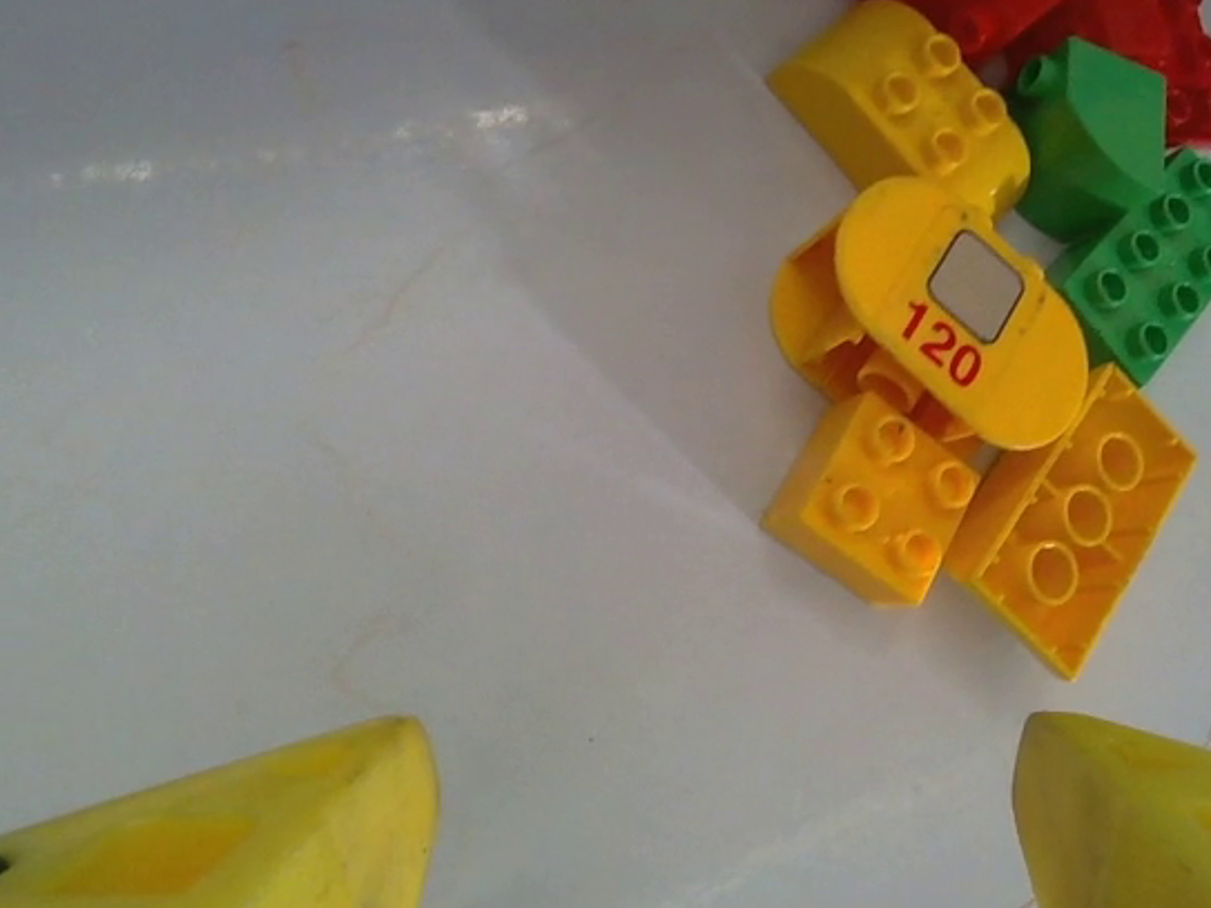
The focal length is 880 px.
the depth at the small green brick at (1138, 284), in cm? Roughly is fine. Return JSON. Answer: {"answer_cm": 21}
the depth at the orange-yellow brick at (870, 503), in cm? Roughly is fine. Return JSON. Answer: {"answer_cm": 17}
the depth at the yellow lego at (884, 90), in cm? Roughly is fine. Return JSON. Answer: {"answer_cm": 19}
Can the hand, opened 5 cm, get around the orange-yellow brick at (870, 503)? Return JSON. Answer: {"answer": true}
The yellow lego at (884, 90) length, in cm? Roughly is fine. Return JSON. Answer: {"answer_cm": 6}
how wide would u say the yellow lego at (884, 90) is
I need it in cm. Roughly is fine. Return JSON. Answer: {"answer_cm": 4}
